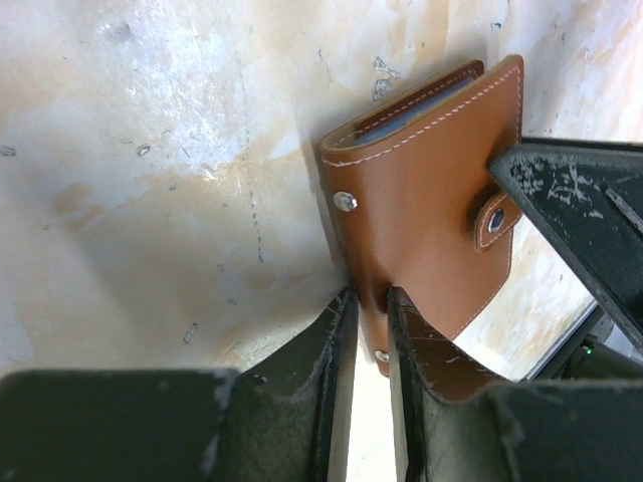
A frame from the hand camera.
Which of the holder @ (429, 201) and point (267, 102) is the camera farther from?
Options: point (267, 102) | the holder @ (429, 201)
Answer: the holder @ (429, 201)
Which of point (378, 360) and point (478, 64) is the camera farther from?
Options: point (378, 360) | point (478, 64)
Answer: point (378, 360)
Which of point (367, 394) and point (203, 379) is the camera farther from?
Options: point (367, 394) | point (203, 379)
Answer: point (367, 394)
Which of point (56, 47) and point (461, 136) is the camera farther from?
Options: point (461, 136) | point (56, 47)
Answer: point (461, 136)
